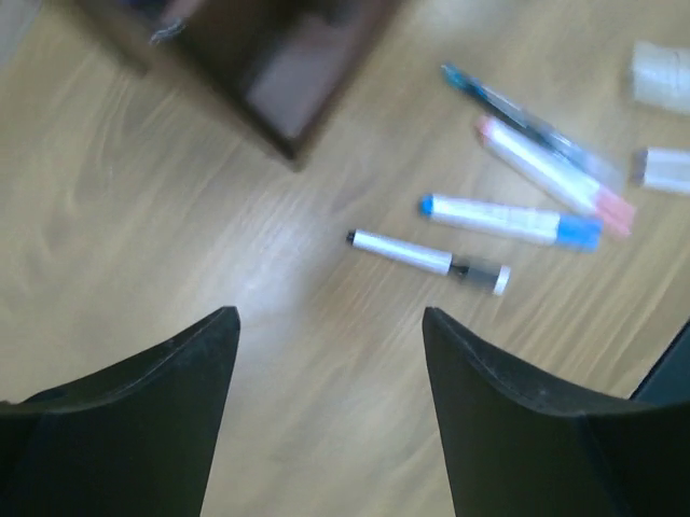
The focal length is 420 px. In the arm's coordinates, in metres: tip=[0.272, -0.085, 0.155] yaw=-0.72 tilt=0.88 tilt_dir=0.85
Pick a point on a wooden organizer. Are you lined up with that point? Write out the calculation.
Wooden organizer: at (276, 58)
Where the gripper would land if lowered vertically: (339, 292)
Gap right in the picture ≈ -0.033 m
Gap up in the picture ≈ 0.135 m
Picture right, in the arm's axes = (cos(yaw), sin(yaw)) = (cos(-0.72), sin(-0.72)) = (0.752, -0.659)
Picture up, in the arm's axes = (-sin(yaw), cos(yaw)) = (0.659, 0.752)
Move = gap right × picture right + gap up × picture up = -0.033 × (0.752, -0.659) + 0.135 × (0.659, 0.752) = (0.064, 0.123) m
Target = tip + move = (0.272, -0.085) + (0.064, 0.123) = (0.336, 0.038) m
Length of the move = √(0.064² + 0.123²) = 0.139 m
Lined up (within 0.02 m)? 0.139 ≥ 0.02, so no
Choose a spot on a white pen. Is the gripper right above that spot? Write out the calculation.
White pen: at (492, 277)
Where the gripper would land if lowered vertically: (339, 292)
Gap right in the picture ≈ 0.105 m
Gap up in the picture ≈ 0.011 m
Picture right, in the arm's axes = (cos(yaw), sin(yaw)) = (cos(-0.72), sin(-0.72)) = (0.752, -0.659)
Picture up, in the arm's axes = (-sin(yaw), cos(yaw)) = (0.659, 0.752)
Move = gap right × picture right + gap up × picture up = 0.105 × (0.752, -0.659) + 0.011 × (0.659, 0.752) = (0.086, -0.061) m
Target = tip + move = (0.272, -0.085) + (0.086, -0.061) = (0.358, -0.146) m
Length of the move = √(0.086² + (-0.061)²) = 0.105 m
Lined up (within 0.02 m)? 0.105 ≥ 0.02, so no
